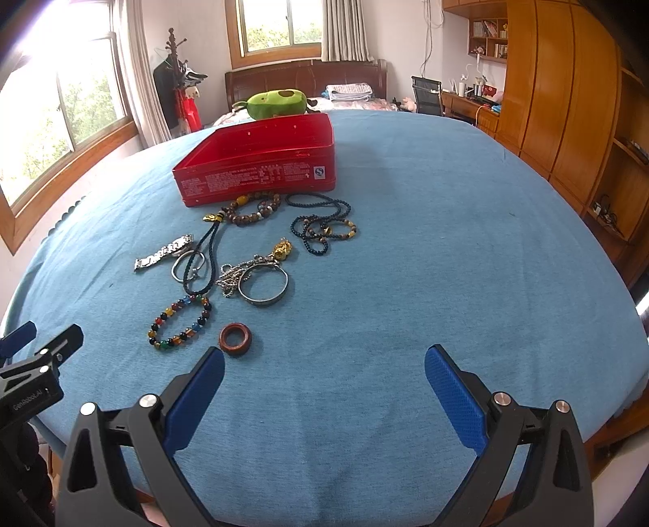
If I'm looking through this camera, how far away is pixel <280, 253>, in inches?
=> 10.2
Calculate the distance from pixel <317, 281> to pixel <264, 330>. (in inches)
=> 2.7
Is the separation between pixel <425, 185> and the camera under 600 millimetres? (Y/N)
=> Y
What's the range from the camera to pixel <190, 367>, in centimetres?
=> 18.5
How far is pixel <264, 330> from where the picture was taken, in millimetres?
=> 208
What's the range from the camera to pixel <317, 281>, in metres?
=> 0.239
